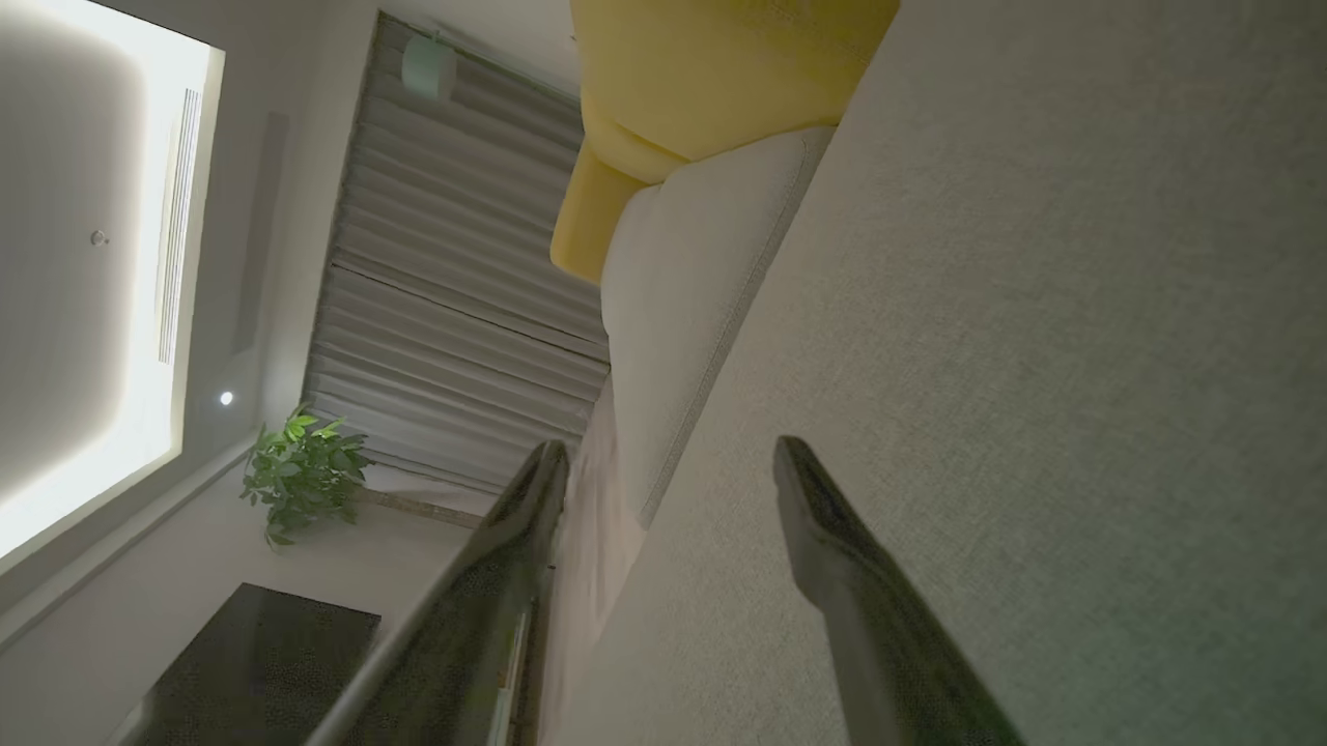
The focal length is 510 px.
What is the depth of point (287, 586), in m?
2.690
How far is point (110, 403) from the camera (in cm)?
239.4
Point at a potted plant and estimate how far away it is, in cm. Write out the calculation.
Position in the image: (306, 464)
Edges: (287, 420), (319, 519)
Span in pixels = √((319 − 287)² + (519 − 420)²) = 104 px
True span ≈ 63.6 cm
Distance = focal length × true span ÷ span in pixels = 510 × 63.6 ÷ 104 = 311.9 cm
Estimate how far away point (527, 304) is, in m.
3.581
